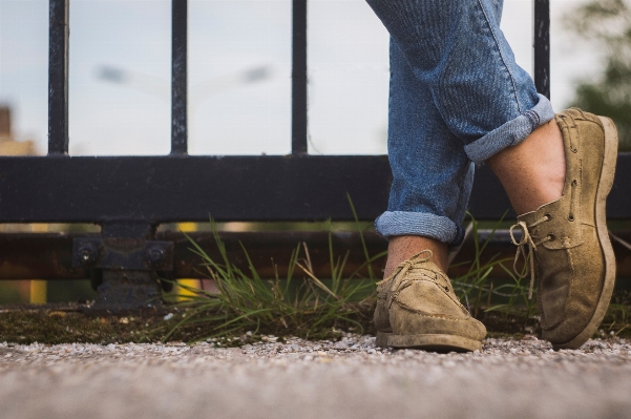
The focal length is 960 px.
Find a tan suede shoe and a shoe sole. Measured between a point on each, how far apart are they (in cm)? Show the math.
Tan suede shoe: at (574, 235), depth ≈ 108.7 cm
Shoe sole: at (603, 236), depth ≈ 110.1 cm
Offset in the image plane ≈ 3.6 cm
Depth offset = 110.1 − 108.7 = 1.4 cm
Distance = √(offset in the image plane² + depth offset²) = √(3.6² + 1.4²) = 3.9 cm
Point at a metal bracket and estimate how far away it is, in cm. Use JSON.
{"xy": [123, 254], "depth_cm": 140.7}
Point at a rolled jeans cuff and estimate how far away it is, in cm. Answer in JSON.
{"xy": [510, 131], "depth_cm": 106.3}
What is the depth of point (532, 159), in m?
1.082
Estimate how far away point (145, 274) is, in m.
1.408
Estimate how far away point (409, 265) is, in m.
1.129
